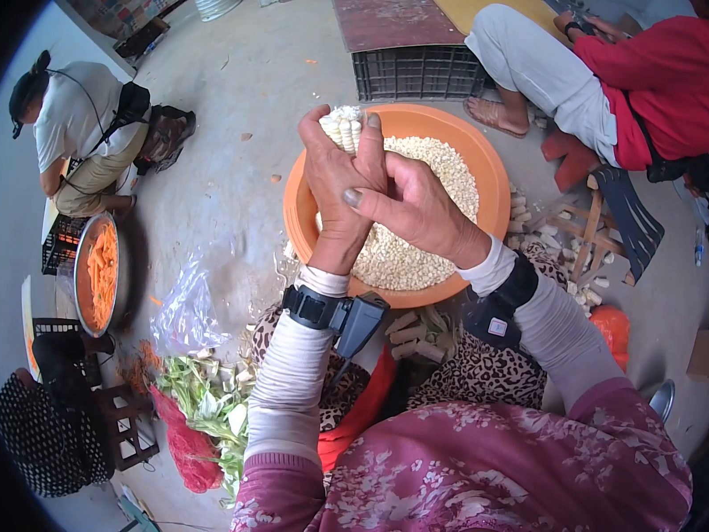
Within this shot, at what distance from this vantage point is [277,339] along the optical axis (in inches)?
10.29

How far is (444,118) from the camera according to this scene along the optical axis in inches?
22.39

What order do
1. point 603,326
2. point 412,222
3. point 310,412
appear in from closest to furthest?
1. point 412,222
2. point 310,412
3. point 603,326

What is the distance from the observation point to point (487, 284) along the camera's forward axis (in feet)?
0.787

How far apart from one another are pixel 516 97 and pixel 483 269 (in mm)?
685

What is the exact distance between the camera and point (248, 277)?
80.2 cm

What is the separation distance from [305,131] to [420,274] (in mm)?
457

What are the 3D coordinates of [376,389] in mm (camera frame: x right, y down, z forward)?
(31, 197, 402)

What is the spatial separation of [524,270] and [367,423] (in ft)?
0.963

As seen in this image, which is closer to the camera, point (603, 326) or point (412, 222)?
point (412, 222)

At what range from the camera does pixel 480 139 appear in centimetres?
54.6

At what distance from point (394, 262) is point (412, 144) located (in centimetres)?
33.5

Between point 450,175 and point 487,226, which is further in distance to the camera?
point 450,175

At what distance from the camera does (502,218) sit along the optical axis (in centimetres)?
53.6

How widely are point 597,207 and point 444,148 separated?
1.400 feet

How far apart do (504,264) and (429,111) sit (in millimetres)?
522

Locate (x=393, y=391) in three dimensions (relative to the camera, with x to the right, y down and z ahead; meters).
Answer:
(0.069, 0.239, 0.477)

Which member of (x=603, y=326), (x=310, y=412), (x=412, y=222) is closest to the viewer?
(x=412, y=222)

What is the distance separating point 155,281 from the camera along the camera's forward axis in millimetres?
875

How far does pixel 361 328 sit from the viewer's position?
259mm

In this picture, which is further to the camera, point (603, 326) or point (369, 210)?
point (603, 326)

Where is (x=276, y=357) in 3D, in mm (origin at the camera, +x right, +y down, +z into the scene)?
(-80, 92, 258)

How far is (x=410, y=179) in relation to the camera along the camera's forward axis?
0.216 meters
